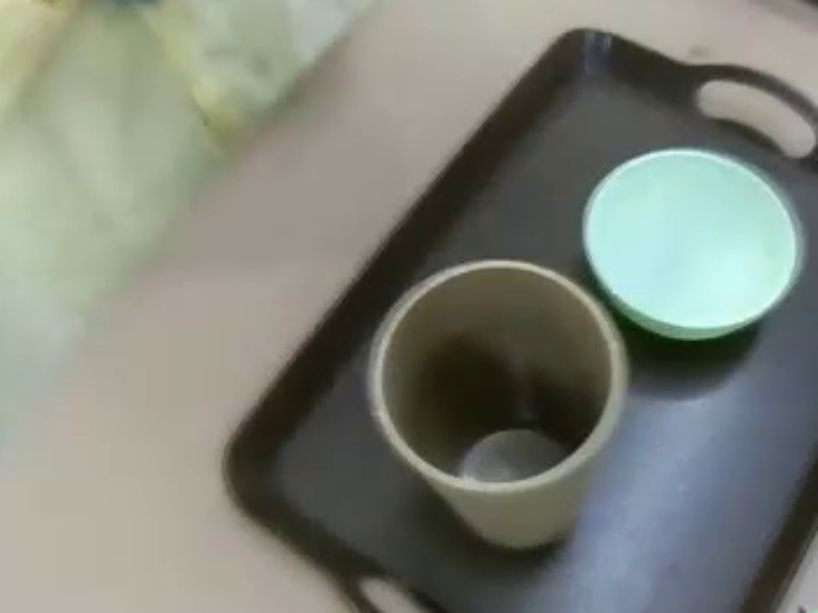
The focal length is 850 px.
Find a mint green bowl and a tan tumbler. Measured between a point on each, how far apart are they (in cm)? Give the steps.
Mint green bowl: at (690, 231), depth: about 45.4 cm
Tan tumbler: at (499, 360), depth: about 37.6 cm
Difference in the image plane: about 12.2 cm
Depth difference = 45.4 - 37.6 = 7.8 cm
Distance = sqrt(difference in the image plane^2 + depth difference^2) = sqrt(12.2^2 + 7.8^2) = 14.5 cm
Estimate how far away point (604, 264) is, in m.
0.45
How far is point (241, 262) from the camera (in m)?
0.51
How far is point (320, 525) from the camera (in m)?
0.43
